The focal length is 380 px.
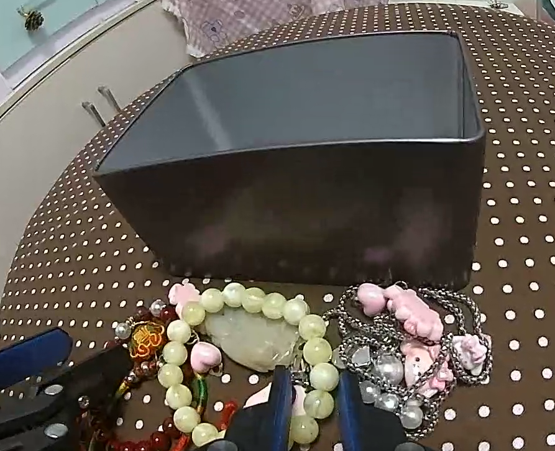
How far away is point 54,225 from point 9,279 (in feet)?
0.184

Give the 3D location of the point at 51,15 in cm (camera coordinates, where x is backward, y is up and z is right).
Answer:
(-74.3, 55.5, -57.6)

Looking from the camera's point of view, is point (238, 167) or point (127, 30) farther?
point (127, 30)

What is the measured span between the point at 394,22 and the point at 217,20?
87.7 centimetres

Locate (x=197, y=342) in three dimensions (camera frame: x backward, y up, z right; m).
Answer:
(-0.138, -0.043, -0.031)

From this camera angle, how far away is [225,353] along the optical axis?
136 millimetres

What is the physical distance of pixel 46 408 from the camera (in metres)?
0.094

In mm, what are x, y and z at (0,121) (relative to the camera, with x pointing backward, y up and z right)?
(-595, 228, -547)

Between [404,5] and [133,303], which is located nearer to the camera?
[133,303]

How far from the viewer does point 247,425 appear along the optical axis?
82mm

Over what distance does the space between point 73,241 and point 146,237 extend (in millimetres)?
112

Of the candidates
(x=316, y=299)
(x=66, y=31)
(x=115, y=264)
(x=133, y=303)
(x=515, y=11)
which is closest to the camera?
(x=316, y=299)

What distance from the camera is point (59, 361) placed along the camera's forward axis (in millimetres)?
161

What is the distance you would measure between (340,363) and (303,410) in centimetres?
2.0

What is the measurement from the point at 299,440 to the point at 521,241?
12.0 centimetres

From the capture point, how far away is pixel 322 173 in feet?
0.360

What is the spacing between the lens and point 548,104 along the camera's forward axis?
196 millimetres

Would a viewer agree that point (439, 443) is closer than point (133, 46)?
Yes

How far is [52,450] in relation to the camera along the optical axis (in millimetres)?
74

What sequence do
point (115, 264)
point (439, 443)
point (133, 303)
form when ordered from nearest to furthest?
point (439, 443)
point (133, 303)
point (115, 264)

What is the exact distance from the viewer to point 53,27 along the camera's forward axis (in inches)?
29.79

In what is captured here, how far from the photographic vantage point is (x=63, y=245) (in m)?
0.242

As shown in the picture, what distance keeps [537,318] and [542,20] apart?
170.1 centimetres
